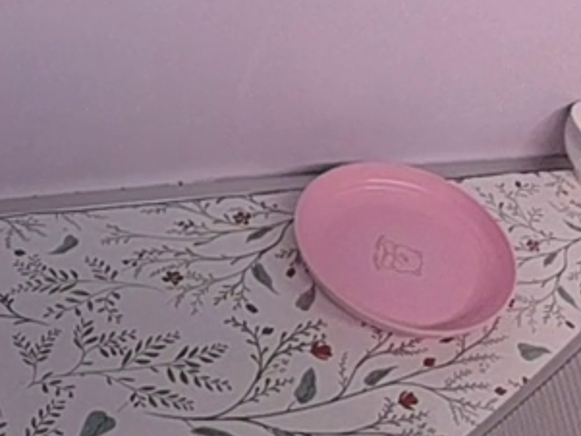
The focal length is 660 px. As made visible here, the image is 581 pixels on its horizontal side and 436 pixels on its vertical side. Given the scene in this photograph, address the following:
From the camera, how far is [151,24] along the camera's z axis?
0.486 meters

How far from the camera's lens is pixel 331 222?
0.569m

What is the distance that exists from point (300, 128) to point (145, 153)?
0.477ft

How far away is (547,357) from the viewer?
0.515m

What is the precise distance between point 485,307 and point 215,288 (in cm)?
22.2

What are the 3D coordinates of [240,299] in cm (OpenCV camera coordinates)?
(-3.8, 6.3, 50.1)

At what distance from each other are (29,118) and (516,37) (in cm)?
46.7

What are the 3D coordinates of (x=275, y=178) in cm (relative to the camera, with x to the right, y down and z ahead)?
(-1.4, -3.7, 61.7)

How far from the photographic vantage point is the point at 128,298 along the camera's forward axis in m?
0.481

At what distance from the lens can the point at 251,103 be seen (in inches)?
22.59

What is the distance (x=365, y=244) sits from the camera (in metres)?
0.564

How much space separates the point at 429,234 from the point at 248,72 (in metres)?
0.216

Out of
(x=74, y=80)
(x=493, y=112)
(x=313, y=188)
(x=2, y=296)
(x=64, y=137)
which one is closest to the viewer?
(x=2, y=296)

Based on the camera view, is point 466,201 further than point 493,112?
No

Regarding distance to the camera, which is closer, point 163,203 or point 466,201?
point 163,203

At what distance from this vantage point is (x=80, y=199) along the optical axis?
545 millimetres

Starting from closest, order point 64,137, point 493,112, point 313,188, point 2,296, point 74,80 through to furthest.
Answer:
point 2,296
point 74,80
point 64,137
point 313,188
point 493,112

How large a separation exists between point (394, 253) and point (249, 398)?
19.4cm

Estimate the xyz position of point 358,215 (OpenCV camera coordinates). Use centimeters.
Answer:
(6.0, -0.3, 58.8)

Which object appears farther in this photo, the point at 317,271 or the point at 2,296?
the point at 317,271

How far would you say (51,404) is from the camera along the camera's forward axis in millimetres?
403

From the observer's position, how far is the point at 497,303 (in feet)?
1.702

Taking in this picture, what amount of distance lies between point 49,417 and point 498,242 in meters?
0.403
